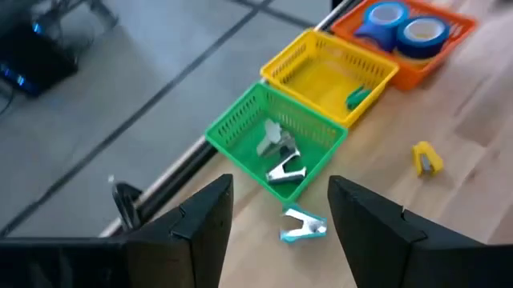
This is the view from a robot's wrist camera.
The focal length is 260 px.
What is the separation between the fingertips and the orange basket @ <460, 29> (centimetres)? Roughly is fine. I estimate 39 centimetres.
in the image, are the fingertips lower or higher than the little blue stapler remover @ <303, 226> The fingertips are higher in the image.
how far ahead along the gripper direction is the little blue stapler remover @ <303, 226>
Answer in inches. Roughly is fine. 6 inches forward.
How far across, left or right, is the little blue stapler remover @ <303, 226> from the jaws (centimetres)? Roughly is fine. About 4 centimetres to the right.
